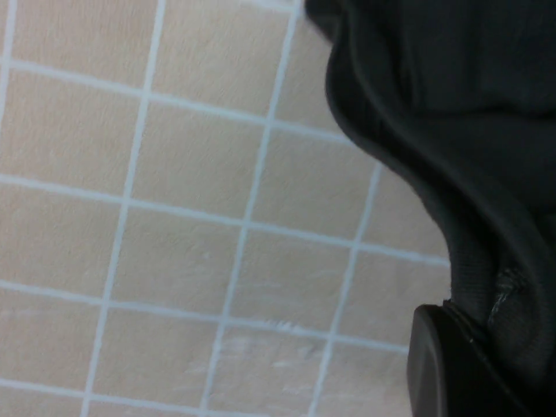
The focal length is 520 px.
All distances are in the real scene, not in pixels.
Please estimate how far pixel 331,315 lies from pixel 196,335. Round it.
6 centimeters
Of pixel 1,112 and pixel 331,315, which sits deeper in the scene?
pixel 331,315
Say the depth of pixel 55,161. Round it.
20 centimeters
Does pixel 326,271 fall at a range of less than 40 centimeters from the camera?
yep
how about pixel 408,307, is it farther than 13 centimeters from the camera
yep
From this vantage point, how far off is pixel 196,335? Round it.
22 centimeters
